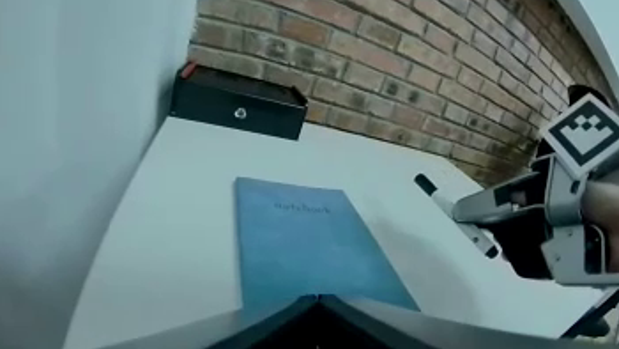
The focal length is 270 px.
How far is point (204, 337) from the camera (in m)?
0.062
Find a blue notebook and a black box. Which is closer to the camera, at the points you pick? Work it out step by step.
Blue notebook: pixel (301, 240), depth ≈ 26.3 cm
Black box: pixel (207, 94), depth ≈ 43.8 cm
Comparison: 26.3 < 43.8
Closer to the camera: blue notebook
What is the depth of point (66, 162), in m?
0.185
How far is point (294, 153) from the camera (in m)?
0.475
